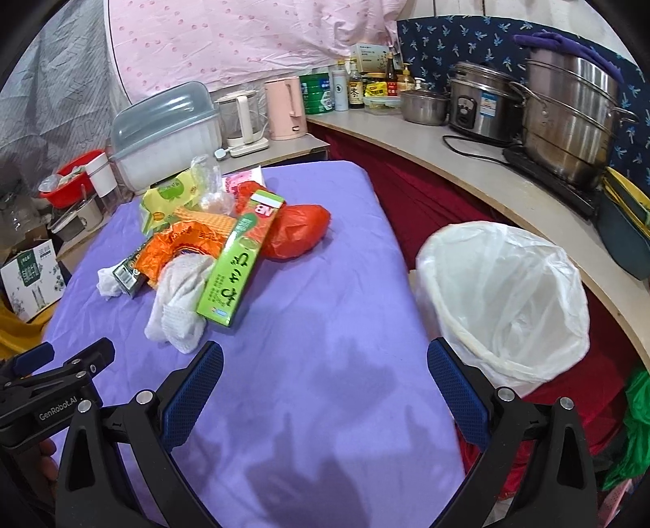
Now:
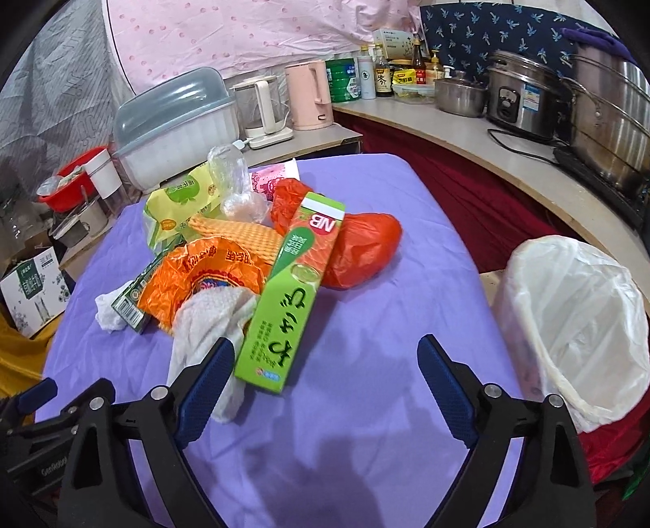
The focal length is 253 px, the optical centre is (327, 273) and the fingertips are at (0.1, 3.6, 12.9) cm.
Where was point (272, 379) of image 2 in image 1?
[222, 315]
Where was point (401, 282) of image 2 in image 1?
[329, 257]
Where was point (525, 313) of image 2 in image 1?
[428, 278]
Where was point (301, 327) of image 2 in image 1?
[243, 279]
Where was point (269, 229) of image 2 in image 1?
[233, 219]
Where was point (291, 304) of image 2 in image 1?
[238, 263]
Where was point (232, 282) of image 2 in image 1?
[201, 252]
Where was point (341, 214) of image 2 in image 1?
[278, 204]
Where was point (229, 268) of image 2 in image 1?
[200, 243]
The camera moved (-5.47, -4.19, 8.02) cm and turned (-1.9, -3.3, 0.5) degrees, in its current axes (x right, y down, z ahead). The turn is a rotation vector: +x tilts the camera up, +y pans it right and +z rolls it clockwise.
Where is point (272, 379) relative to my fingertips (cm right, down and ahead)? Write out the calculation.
Same point in image 1: (222, 315)
Lens distortion: small
Without the rotation = (222, 315) rotated by (1.9, 3.3, -0.5) degrees = (239, 306)
Disparity in y = 306 - 379 = -73 px
Pixels from centre = 306 - 273 = 33 px
Depth = (focal length × move down - pixels from centre × move ahead) / disparity = (253 × (-4.19) - 33 × 8.02) / (-73) = (-1060.07 - 264.66) / (-73) = -1324.73 / (-73) = 18.1 cm
Right of the camera ≈ -4.2 cm
Down from the camera ≈ 8.3 cm
Offset = (right, down, depth) - fingertips = (-4.2, 8.3, 18.1) - (0.1, 3.6, 12.9) = (-4.3, 4.7, 5.2) cm
If I closed now, would that point be between the fingertips? no
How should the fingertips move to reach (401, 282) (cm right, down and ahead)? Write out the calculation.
Same point in image 1: (329, 257)
Lens distortion: small
Without the rotation = (329, 257) rotated by (1.9, 3.3, -0.5) degrees = (343, 248)
Disparity in x = 343 - 401 = -58 px
Pixels from centre = 343 - 327 = 16 px
Depth = (focal length × move right - pixels from centre × move ahead) / disparity = (253 × (-5.47) - 16 × 8.02) / (-58) = (-1383.91 - 128.32) / (-58) = -1512.23 / (-58) = 26.1 cm
Right of the camera ≈ 7.9 cm
Down from the camera ≈ 1.0 cm
Offset = (right, down, depth) - fingertips = (7.9, 1.0, 26.1) - (0.1, 3.6, 12.9) = (7.8, -2.6, 13.2) cm
If I closed now, would that point be between the fingertips? no
